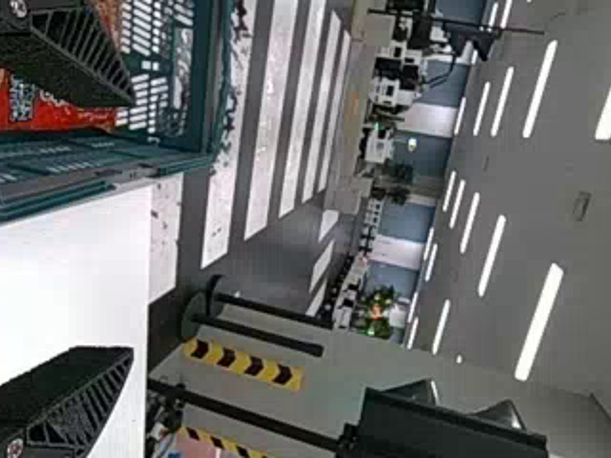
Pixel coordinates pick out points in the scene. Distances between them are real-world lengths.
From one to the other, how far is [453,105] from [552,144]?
9.48 meters

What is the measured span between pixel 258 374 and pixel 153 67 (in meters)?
2.36

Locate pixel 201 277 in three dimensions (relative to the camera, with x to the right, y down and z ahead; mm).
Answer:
(-692, 323, 2727)

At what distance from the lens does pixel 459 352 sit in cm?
691.4

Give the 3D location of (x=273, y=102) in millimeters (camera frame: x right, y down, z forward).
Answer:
(-258, -1032, 3348)

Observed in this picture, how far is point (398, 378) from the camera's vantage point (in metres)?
2.76

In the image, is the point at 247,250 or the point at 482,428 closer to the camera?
the point at 482,428

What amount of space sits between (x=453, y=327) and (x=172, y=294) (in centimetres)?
658.1

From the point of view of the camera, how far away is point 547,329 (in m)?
3.84

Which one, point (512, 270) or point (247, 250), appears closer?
point (247, 250)

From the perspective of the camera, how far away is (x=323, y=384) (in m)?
2.56

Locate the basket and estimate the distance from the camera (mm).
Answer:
(90, 187), 297 mm

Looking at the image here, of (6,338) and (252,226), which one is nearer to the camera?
(6,338)

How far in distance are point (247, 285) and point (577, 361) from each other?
8.823 feet

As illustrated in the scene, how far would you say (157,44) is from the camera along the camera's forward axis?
1.514ft

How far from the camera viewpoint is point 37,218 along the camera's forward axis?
44.2 centimetres

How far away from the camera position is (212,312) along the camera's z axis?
9.835 feet

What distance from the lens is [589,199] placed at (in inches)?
140.65
